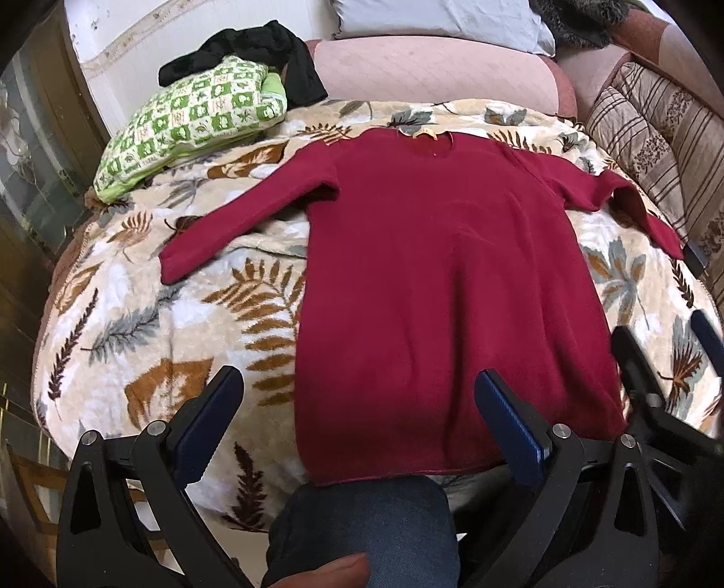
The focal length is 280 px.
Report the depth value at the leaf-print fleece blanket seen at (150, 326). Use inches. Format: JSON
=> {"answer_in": 10.2}
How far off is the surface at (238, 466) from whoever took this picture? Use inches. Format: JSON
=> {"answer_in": 7.7}
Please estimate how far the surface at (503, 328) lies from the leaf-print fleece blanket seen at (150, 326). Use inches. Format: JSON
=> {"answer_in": 14.7}
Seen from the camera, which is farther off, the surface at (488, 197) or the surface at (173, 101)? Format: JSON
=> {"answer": "surface at (173, 101)"}
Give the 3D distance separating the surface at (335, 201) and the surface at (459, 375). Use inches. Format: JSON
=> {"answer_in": 9.5}
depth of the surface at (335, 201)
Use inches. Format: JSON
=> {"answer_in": 12.8}
